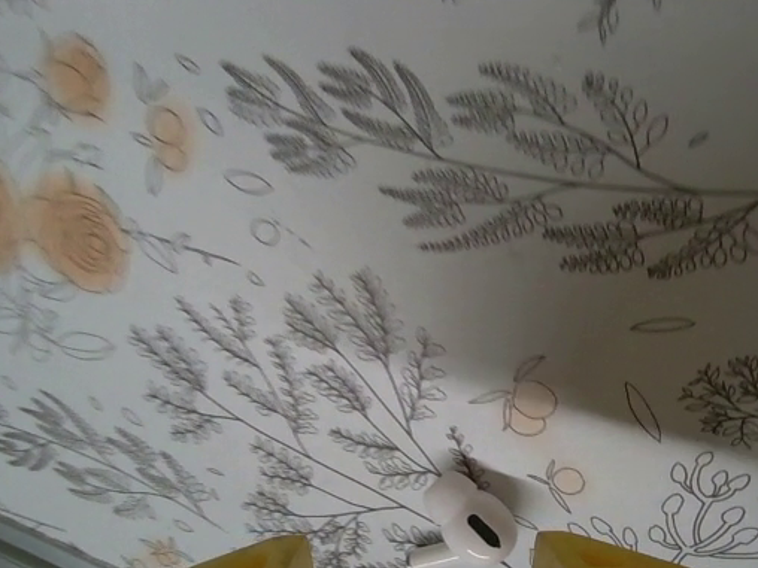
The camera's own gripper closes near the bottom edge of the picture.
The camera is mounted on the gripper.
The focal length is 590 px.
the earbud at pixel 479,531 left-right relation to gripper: right
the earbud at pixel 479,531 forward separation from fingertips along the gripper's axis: 2.7cm
